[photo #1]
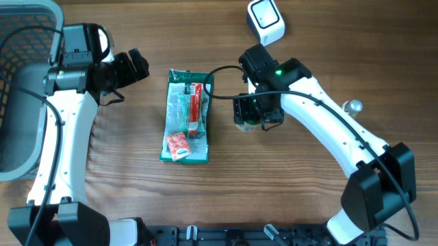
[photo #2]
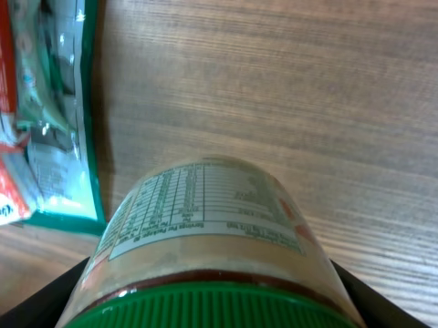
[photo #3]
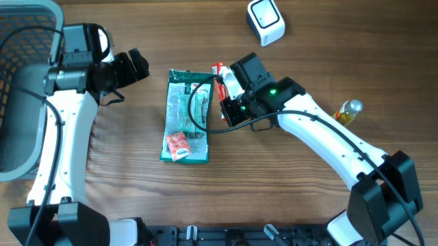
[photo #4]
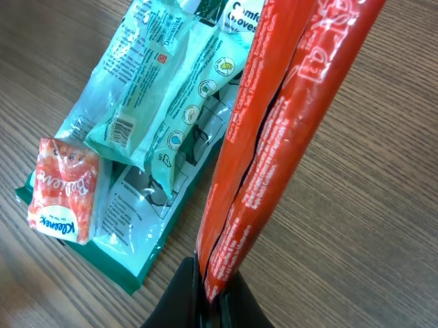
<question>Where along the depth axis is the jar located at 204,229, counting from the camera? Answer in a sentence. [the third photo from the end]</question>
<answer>The jar located at 204,229 lies at roughly 64 millimeters from the camera.</answer>
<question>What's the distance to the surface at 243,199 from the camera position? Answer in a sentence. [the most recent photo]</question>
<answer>The estimated depth of the surface at 243,199 from the camera is 66 millimeters.</answer>
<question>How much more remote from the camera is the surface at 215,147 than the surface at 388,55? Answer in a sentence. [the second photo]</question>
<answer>The range offset of the surface at 215,147 beyond the surface at 388,55 is 41 millimeters.</answer>
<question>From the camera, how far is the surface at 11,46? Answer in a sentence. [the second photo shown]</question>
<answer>The surface at 11,46 appears at a camera distance of 159 millimeters.</answer>
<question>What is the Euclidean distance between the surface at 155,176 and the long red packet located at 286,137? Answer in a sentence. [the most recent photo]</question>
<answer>The straight-line distance between the surface at 155,176 and the long red packet located at 286,137 is 161 millimeters.</answer>
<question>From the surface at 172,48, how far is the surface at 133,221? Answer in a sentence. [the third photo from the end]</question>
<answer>Measured point to point, the surface at 172,48 and the surface at 133,221 are 145 millimeters apart.</answer>
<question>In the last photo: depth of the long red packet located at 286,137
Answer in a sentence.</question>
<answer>Looking through the camera, the long red packet located at 286,137 is about 58 millimeters away.</answer>
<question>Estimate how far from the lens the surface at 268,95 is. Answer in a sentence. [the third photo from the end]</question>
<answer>The z-distance from the camera to the surface at 268,95 is 187 millimeters.</answer>
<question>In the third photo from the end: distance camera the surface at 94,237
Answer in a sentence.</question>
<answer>Relative to the camera, the surface at 94,237 sits at a depth of 265 millimeters.</answer>
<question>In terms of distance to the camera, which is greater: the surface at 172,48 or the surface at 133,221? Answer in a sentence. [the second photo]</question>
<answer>Of the surface at 172,48 and the surface at 133,221, the one sitting further away is the surface at 172,48.</answer>
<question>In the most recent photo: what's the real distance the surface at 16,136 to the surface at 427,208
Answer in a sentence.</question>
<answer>As the crow flies, the surface at 16,136 to the surface at 427,208 is 348 millimeters.</answer>
